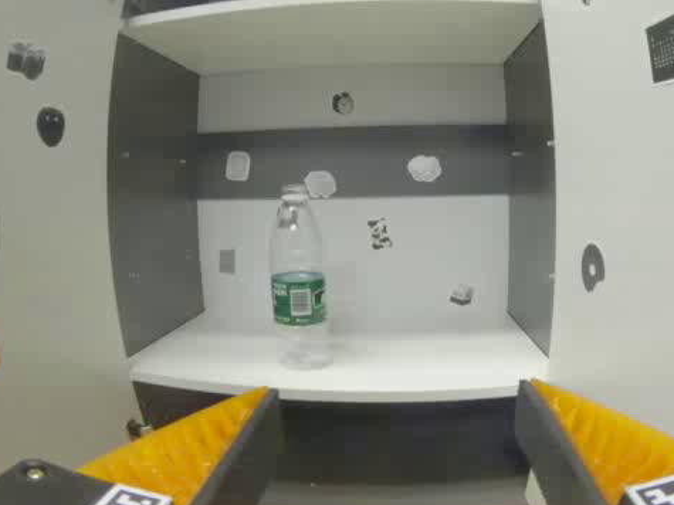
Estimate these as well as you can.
Of the two, the spot at pixel (653, 155) and the spot at pixel (277, 378), the farther is the spot at pixel (277, 378).
Measured from the camera, the spot at pixel (41, 114) is 318 mm away.
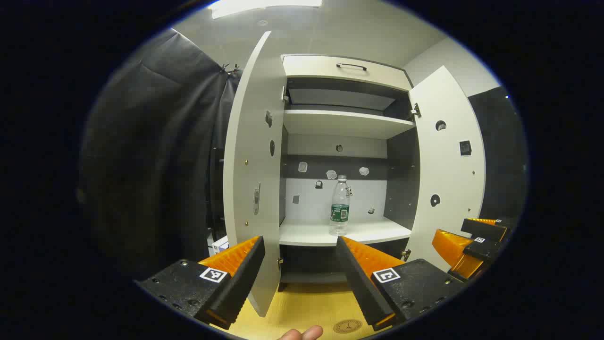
Of the two, the spot at pixel (286, 61) and the spot at pixel (229, 179), the farther is the spot at pixel (286, 61).
Measured from the camera, the spot at pixel (255, 164) is 228 mm away.
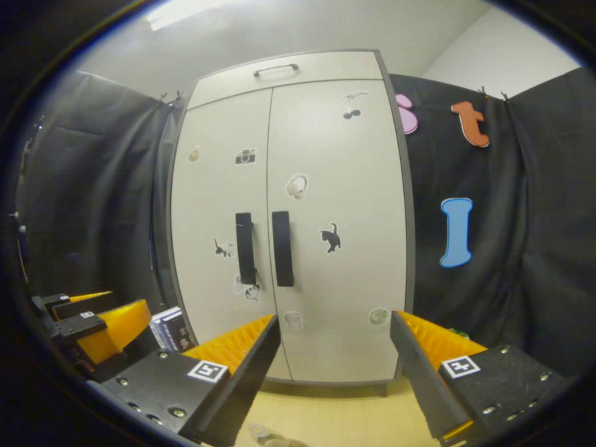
Of the two, the spot at pixel (308, 286) and the spot at pixel (223, 339), the farther is the spot at pixel (308, 286).
Measured from the camera, the spot at pixel (235, 156) is 409 mm away.
